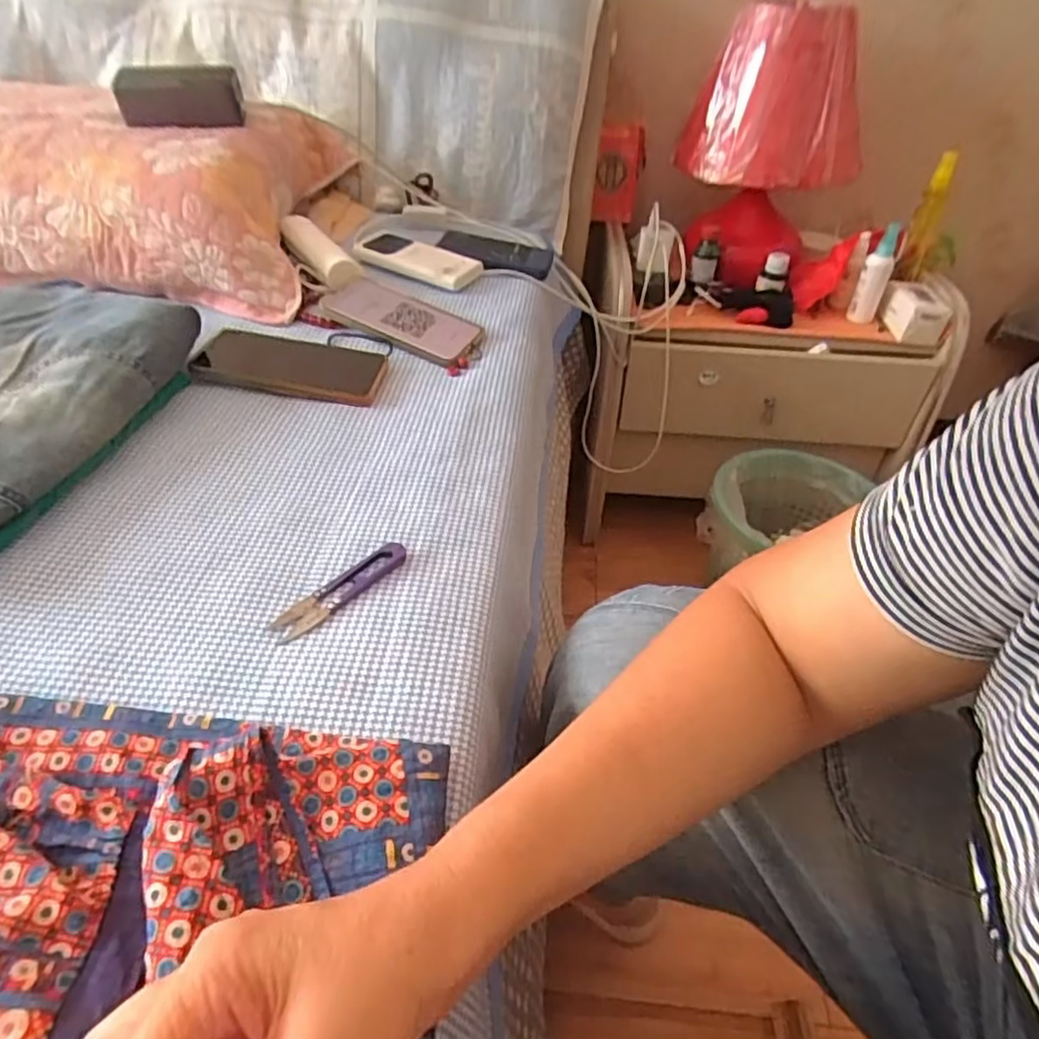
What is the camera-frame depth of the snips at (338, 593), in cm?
43.6
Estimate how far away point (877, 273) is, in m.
0.936
